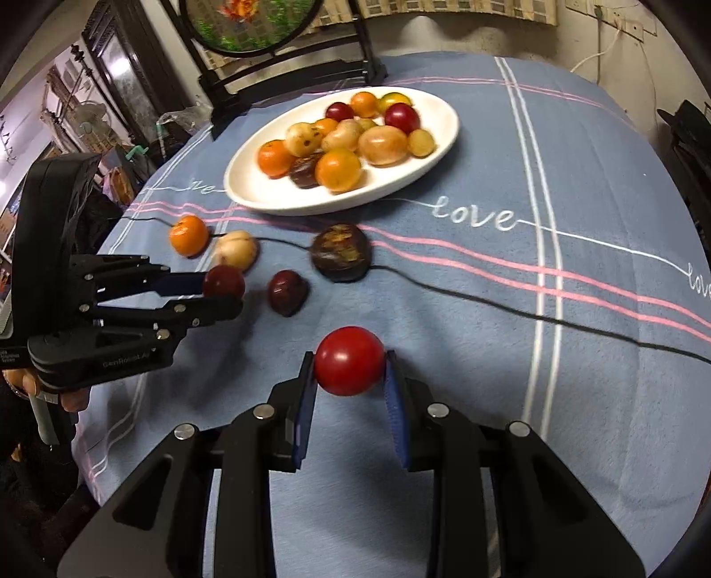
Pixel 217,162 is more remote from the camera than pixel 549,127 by 0.166 meters.
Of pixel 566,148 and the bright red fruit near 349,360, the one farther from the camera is pixel 566,148.
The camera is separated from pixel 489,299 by 0.153 meters.
